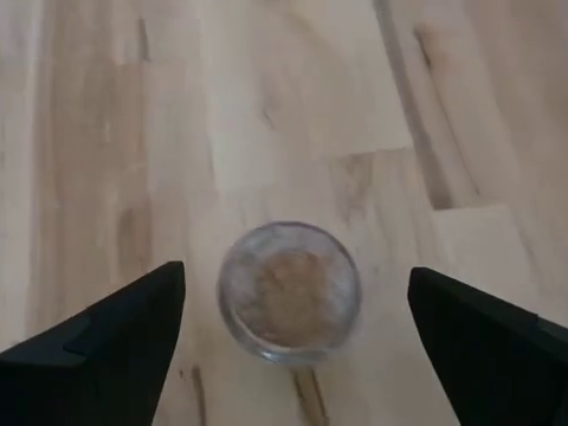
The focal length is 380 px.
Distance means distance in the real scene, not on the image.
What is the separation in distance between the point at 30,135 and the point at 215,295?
0.117m

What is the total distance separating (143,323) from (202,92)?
0.134m

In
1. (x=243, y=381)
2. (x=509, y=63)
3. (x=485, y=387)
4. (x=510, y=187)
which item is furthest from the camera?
(x=509, y=63)

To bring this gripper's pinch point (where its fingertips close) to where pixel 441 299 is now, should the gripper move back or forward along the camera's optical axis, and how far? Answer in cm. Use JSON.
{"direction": "back", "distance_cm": 1.8}

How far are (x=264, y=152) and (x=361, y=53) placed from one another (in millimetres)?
71

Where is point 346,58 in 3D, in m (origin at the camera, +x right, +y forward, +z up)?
(0.030, 0.189, 0.076)

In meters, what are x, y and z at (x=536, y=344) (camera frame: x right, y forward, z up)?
(0.042, 0.066, -0.022)

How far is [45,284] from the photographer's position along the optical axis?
0.152m

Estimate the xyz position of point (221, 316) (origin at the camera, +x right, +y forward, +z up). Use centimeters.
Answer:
(-2.5, 15.0, -4.1)

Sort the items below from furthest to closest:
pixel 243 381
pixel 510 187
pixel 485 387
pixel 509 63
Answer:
pixel 509 63 → pixel 510 187 → pixel 243 381 → pixel 485 387

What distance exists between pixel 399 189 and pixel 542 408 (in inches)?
4.42

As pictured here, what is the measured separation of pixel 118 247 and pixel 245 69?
0.103 metres

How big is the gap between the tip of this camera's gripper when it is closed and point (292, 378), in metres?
0.055

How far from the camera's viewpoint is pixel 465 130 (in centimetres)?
17.8

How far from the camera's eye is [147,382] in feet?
0.258

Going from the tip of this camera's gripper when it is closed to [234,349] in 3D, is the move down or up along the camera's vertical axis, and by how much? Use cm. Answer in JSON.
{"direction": "down", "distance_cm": 3.3}

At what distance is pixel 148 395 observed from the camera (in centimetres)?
8.0

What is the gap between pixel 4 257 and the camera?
6.12 inches

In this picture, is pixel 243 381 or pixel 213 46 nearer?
pixel 243 381

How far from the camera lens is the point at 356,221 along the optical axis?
0.537ft

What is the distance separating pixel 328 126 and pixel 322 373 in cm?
10.6

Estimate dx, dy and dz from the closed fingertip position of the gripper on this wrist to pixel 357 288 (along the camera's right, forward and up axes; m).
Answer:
(0.025, 0.044, -0.010)

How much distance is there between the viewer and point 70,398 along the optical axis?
0.170ft

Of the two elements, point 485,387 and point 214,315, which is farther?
point 214,315

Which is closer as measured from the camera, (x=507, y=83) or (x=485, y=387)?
(x=485, y=387)

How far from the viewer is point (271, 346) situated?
0.146 m

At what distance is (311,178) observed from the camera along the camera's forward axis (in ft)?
0.556
